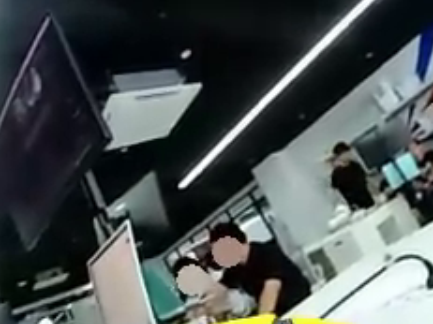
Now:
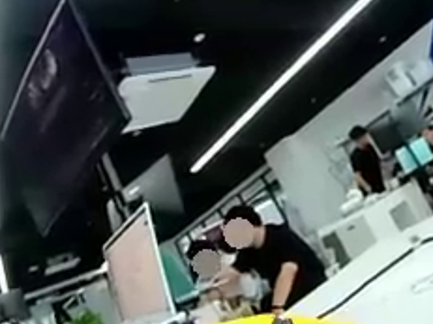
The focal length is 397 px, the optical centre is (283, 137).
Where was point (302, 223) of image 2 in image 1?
[290, 240]
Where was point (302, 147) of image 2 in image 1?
[290, 163]
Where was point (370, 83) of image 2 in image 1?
[357, 99]
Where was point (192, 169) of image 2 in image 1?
[179, 185]
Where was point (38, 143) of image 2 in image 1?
[23, 159]
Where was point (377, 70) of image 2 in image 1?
[364, 86]
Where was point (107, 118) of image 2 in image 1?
[89, 137]
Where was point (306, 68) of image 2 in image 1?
[293, 84]
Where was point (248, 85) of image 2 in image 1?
[235, 101]
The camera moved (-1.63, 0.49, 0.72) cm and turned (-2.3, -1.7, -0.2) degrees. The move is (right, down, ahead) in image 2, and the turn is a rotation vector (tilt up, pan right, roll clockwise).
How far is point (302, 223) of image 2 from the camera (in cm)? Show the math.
In image 1: (290, 240)
Lens distortion: small
Without the rotation = (290, 240) rotated by (2.3, 1.7, 0.2) degrees = (301, 223)
Shift in x = 301 - 302 = -1 px, too small to triangulate
Estimated depth ≈ 534.0 cm
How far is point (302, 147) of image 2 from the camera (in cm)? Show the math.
In image 1: (290, 163)
Lens distortion: small
Without the rotation = (290, 163) rotated by (2.3, 1.7, 0.2) degrees = (302, 147)
Shift in x = 302 - 302 = 0 px, too small to triangulate
Estimated depth ≈ 553.2 cm
